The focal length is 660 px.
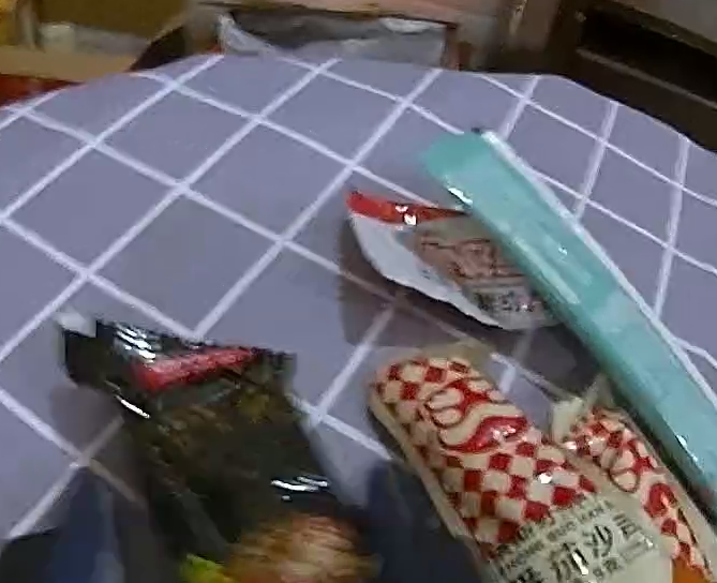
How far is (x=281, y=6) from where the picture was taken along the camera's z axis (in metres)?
0.929

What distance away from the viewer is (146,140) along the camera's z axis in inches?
7.38

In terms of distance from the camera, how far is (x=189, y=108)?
0.200 meters

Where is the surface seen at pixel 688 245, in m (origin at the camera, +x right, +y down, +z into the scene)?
(0.112, -0.016, 0.202)

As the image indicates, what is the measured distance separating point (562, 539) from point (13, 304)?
5.15 inches

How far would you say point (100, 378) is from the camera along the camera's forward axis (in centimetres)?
12.0

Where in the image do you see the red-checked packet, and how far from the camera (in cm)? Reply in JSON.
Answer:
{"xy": [525, 490], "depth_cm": 11.4}

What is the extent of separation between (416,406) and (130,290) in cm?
7.3

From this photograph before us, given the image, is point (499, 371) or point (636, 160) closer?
point (499, 371)

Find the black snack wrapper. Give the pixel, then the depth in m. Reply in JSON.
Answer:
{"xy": [236, 490], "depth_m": 0.107}

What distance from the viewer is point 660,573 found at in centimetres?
9.9

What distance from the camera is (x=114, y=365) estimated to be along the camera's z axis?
0.119 m

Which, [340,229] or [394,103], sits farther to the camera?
[394,103]

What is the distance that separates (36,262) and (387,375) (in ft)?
0.300

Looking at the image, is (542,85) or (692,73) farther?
(692,73)

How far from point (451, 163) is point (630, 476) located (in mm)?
86

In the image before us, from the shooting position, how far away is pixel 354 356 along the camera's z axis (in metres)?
0.152

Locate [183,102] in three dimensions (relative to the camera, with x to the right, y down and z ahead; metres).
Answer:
(-0.055, -0.062, 0.202)

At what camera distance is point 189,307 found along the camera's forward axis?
0.500ft
